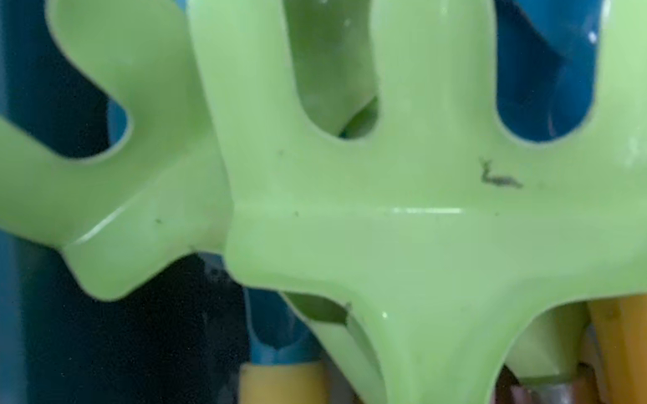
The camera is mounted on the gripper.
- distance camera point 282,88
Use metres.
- 0.082 m.
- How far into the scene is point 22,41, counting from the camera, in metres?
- 0.118 m.
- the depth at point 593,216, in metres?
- 0.073 m.
